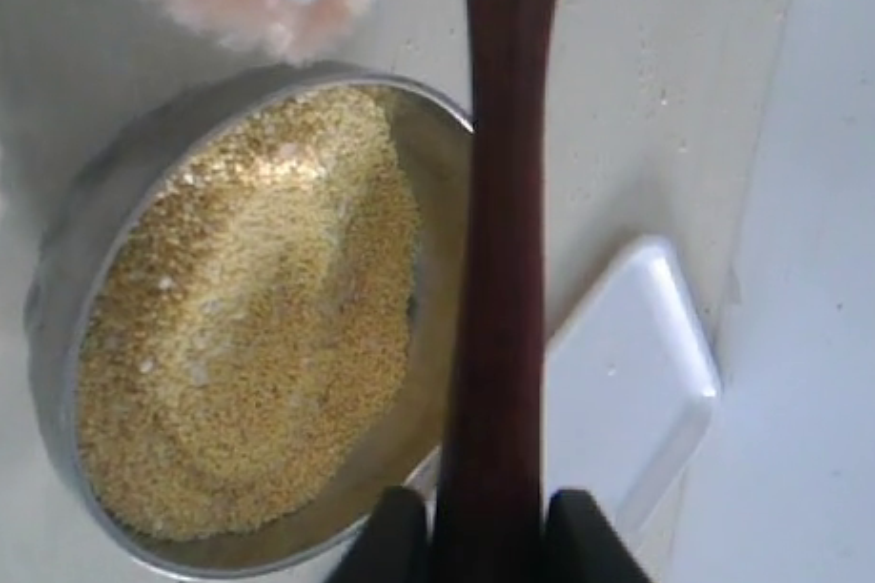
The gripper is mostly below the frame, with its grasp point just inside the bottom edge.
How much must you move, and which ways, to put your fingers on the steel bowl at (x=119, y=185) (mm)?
left: 76, then up: 27, then forward: 93

